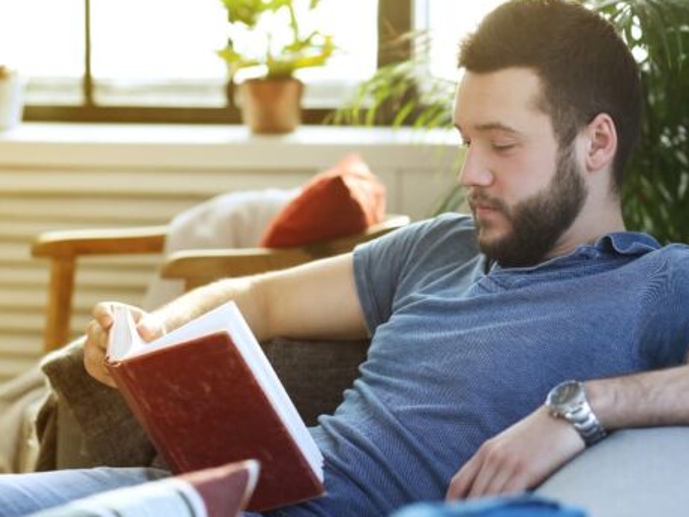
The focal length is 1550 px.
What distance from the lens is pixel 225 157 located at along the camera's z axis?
355cm

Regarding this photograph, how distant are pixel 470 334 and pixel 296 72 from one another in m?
1.91

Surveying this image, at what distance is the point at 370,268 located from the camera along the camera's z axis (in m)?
2.19

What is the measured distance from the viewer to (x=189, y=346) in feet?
5.30

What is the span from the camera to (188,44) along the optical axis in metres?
3.90

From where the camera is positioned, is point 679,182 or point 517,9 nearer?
point 517,9

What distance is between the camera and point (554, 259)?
76.3 inches

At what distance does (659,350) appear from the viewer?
180cm

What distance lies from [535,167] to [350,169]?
1063 millimetres

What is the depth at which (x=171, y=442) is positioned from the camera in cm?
175

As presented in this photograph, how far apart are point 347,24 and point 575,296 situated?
201cm

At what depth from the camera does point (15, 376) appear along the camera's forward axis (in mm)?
3739

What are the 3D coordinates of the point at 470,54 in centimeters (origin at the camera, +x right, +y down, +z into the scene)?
(16, -26, 196)

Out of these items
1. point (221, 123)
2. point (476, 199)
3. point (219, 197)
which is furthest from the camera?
point (221, 123)

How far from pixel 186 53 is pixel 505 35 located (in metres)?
2.07

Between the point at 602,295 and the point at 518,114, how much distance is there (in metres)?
0.25

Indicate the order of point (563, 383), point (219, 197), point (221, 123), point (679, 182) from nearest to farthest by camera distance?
point (563, 383) → point (679, 182) → point (219, 197) → point (221, 123)

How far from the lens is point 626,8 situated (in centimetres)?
241

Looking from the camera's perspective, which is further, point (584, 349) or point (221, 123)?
point (221, 123)

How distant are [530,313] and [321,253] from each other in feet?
3.22

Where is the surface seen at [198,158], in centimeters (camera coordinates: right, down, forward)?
(-34, -23, 357)

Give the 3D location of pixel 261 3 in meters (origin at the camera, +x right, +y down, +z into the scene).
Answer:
(-0.19, -0.58, 3.53)

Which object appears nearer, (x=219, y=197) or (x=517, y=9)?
(x=517, y=9)
